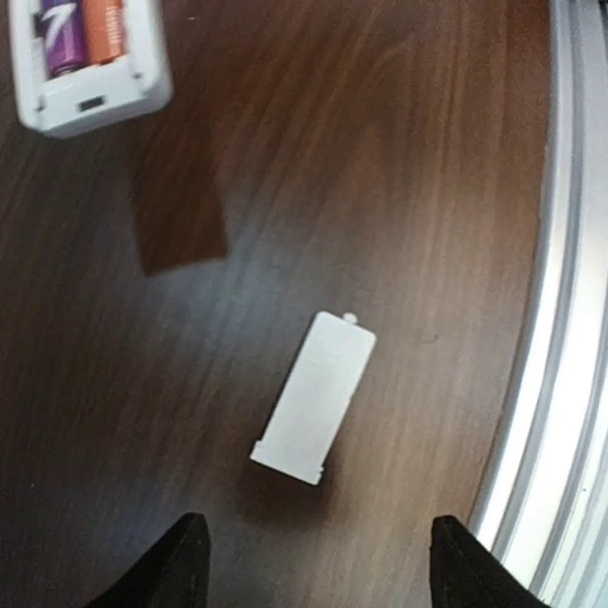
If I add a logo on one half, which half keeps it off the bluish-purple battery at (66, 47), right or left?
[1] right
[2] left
1
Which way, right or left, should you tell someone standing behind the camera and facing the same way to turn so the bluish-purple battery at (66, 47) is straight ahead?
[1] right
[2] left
2
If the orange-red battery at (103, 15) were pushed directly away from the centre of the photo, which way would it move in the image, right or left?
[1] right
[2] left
2
